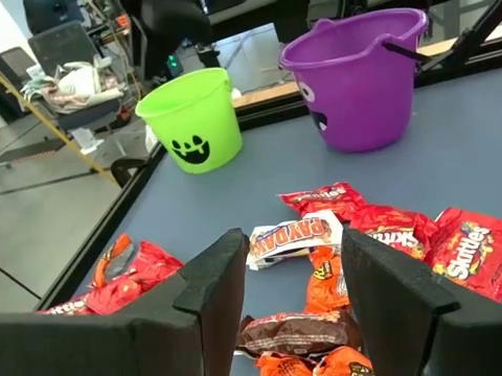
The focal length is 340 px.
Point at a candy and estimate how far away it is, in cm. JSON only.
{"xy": [482, 244], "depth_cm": 26.4}
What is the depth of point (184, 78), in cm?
54.8
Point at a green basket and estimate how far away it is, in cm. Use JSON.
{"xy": [187, 110], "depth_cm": 44.8}
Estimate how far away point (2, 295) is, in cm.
198.6
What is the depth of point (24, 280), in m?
2.040
